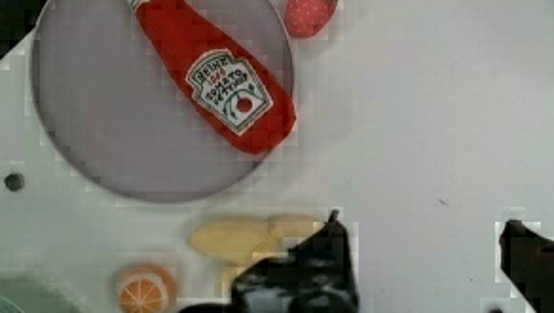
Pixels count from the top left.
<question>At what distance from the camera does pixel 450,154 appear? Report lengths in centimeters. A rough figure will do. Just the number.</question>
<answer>56</answer>
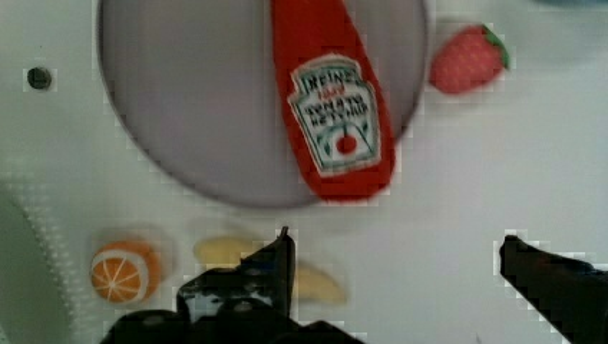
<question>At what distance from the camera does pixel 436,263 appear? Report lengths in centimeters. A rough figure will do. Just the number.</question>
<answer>34</answer>
